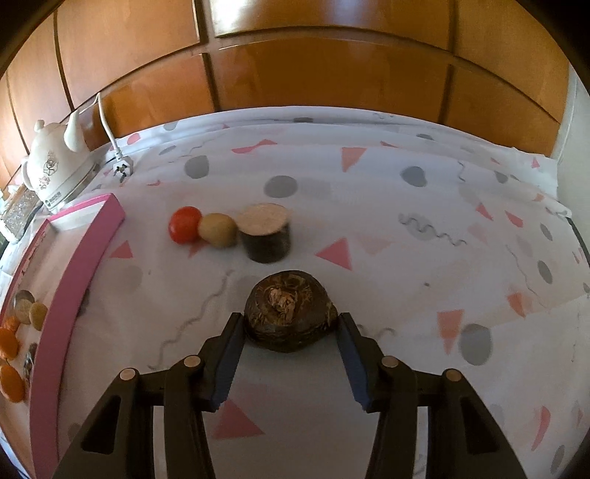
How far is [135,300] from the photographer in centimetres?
13.3

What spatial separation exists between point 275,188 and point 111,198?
0.167 m

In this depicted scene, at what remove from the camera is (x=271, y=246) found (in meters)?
0.144

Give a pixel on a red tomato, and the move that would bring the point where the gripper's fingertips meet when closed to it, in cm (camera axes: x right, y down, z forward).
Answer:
(184, 224), offset (-7.8, -6.0, 2.4)

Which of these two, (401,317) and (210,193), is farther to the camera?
(210,193)

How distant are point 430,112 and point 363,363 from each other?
399 mm

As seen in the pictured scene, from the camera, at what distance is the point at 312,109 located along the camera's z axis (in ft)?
0.947

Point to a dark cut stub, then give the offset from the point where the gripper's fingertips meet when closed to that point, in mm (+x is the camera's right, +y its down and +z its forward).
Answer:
[266,233], offset (-15, -51, 7)

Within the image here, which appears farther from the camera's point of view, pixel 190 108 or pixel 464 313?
pixel 190 108

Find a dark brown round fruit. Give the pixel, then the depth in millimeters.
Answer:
[290,313], 101 millimeters

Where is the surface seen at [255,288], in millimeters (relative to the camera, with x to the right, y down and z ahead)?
(-18, 16, 115)

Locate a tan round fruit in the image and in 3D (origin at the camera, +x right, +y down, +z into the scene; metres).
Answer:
(218,229), at (-0.050, -0.019, 0.151)

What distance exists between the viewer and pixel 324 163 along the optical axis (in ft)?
0.678

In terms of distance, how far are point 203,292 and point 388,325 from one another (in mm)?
116

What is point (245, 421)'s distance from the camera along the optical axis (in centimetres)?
9.0

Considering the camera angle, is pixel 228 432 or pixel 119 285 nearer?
pixel 228 432

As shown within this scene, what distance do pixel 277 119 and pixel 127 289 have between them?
0.990 ft

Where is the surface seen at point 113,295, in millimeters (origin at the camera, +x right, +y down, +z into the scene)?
(-137, 30, 135)

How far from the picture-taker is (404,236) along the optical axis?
16.0cm

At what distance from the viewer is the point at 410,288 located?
0.133 m

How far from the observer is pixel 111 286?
140mm
